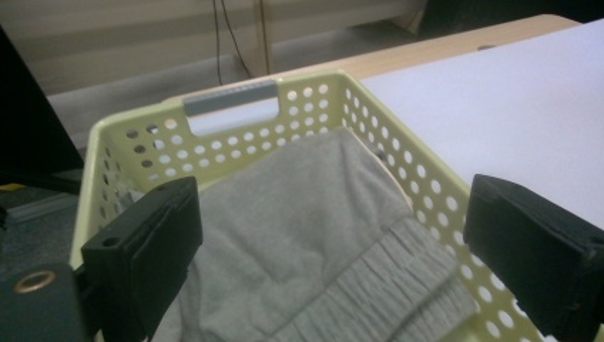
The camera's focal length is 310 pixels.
**Question:** Which one is more distant from the lens: the point at column 482, row 37 or the folded grey garment located at column 306, row 242? Use a full sentence.
**Answer:** When the point at column 482, row 37 and the folded grey garment located at column 306, row 242 are compared by camera distance, the farther is the point at column 482, row 37.

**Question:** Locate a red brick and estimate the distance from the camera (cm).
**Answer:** There isn't a red brick in this view.

**Question:** Distance from camera: which is greater, the point at column 449, row 281 or the point at column 302, row 110? Use a full sentence.
**Answer:** Of the two, the point at column 449, row 281 and the point at column 302, row 110, the farther is the point at column 302, row 110.

**Question:** distance between the point at column 118, row 200 and the point at column 33, row 312? Roughly is fine. Use a full sentence.
**Answer:** The distance from the point at column 118, row 200 to the point at column 33, row 312 is 18 centimetres.

